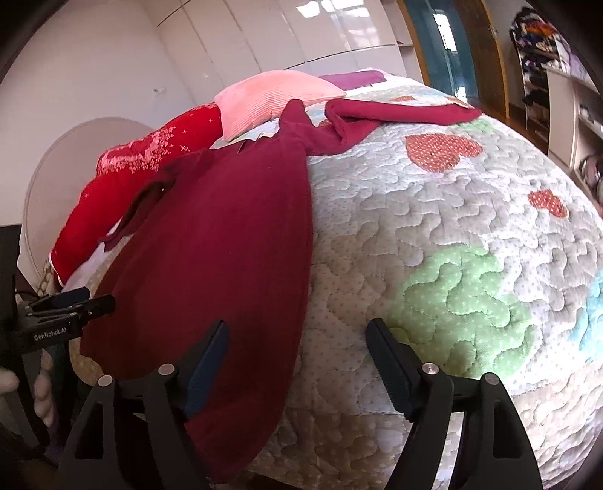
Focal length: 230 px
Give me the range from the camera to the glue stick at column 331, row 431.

I don't see the glue stick anywhere in the frame.

